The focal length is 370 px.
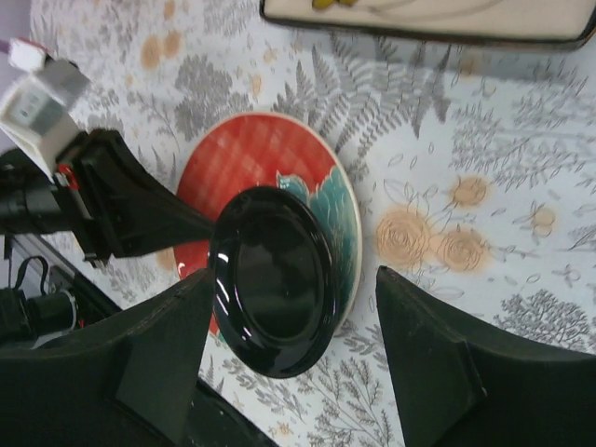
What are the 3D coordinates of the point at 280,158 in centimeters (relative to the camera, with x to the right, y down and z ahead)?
(-1.5, -5.8, 30.8)

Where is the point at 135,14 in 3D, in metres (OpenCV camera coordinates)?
(-0.199, -0.260, 0.441)

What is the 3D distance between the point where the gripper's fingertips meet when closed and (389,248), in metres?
0.14

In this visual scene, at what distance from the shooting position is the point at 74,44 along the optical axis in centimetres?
53.5

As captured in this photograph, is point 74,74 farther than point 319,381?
No

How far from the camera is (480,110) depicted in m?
0.23

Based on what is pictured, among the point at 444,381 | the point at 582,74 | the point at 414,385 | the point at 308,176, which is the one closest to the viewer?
the point at 444,381

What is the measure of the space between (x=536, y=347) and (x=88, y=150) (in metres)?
0.30

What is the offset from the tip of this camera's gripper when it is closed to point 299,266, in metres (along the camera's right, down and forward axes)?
(0.002, 0.011, 0.134)

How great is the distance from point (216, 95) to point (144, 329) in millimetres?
329

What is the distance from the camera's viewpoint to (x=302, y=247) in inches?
10.98

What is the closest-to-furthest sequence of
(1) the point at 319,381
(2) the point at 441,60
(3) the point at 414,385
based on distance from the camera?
(3) the point at 414,385 → (2) the point at 441,60 → (1) the point at 319,381

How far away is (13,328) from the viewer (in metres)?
0.48

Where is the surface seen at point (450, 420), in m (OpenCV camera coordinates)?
(0.032, 0.040, 0.075)

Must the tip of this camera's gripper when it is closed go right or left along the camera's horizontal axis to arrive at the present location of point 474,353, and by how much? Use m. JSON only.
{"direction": "right", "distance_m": 0.033}

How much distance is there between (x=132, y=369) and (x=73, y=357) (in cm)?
2.0

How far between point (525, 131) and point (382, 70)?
0.350ft

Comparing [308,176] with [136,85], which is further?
[136,85]

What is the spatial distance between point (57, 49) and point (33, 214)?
430 mm

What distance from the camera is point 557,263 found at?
0.21 metres

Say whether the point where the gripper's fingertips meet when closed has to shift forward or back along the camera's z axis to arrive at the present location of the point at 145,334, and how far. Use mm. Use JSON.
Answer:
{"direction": "back", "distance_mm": 67}

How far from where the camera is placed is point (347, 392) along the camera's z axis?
0.30 meters

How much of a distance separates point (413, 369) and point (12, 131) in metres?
0.28

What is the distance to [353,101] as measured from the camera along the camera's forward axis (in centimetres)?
28.2

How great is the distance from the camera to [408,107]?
0.26 meters

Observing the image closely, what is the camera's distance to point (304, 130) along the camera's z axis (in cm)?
27.7

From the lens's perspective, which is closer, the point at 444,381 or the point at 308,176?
the point at 444,381
